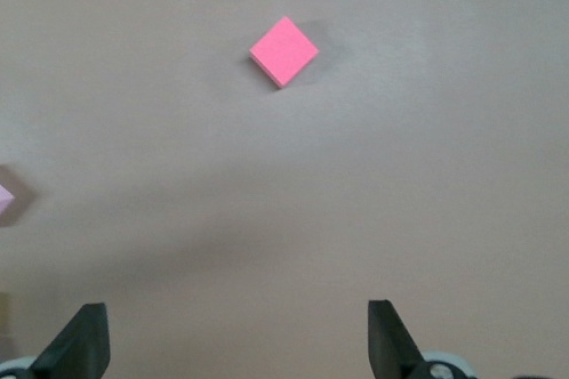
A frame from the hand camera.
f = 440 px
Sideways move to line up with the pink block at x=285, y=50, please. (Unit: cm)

right 3.4

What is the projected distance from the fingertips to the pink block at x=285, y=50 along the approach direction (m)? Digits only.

0.386

